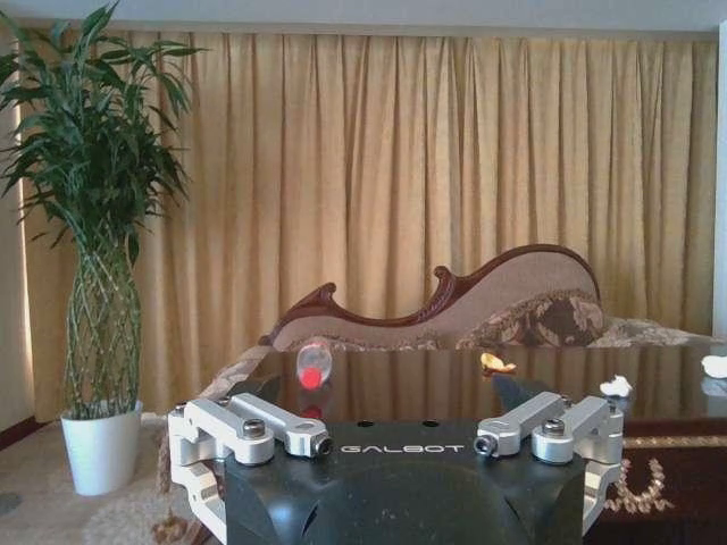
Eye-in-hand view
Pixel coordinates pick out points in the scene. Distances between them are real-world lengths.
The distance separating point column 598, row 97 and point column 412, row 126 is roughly 119 centimeters.
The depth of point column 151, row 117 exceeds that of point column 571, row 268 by 38 centimeters.
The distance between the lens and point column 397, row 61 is 269 centimeters.
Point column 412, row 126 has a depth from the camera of 272 centimeters.
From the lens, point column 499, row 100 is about 277 centimeters away.
